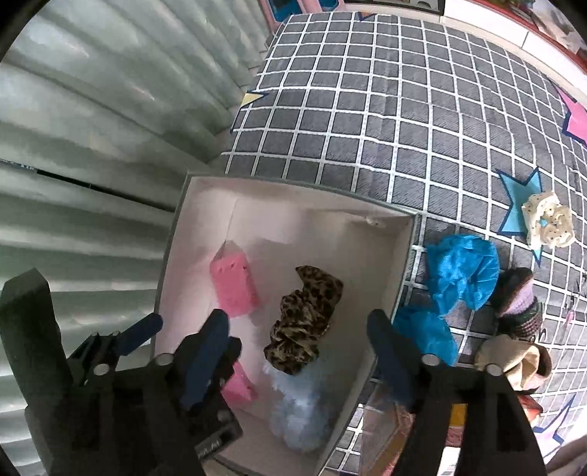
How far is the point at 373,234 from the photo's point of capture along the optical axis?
0.784 ft

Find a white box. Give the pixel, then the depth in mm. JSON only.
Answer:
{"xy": [404, 257], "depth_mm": 149}

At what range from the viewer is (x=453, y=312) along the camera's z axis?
20.4 centimetres

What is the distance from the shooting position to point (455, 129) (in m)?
0.224

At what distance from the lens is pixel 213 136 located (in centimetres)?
91.4

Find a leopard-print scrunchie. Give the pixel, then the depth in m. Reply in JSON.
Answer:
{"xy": [303, 318], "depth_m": 0.185}

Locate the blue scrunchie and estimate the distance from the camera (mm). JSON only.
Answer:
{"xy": [464, 272], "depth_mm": 165}

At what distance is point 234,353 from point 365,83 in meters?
0.346

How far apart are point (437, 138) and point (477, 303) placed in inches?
7.67

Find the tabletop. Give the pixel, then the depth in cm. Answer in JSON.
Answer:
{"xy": [372, 104], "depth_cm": 25.9}

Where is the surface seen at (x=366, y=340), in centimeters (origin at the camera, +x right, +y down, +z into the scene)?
(7.8, 10.9, 22.7)

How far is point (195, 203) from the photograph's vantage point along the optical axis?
22.3 cm

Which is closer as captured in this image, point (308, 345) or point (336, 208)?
point (308, 345)

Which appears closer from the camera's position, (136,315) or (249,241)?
(249,241)

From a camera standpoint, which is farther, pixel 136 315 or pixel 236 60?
pixel 236 60

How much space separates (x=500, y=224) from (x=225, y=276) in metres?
0.334

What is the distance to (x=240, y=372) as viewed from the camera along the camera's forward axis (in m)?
0.253

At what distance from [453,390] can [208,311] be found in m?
0.287

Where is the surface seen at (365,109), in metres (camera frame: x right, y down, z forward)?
(0.091, -0.166, 0.261)

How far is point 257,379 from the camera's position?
0.253m

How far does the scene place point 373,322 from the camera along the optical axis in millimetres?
101
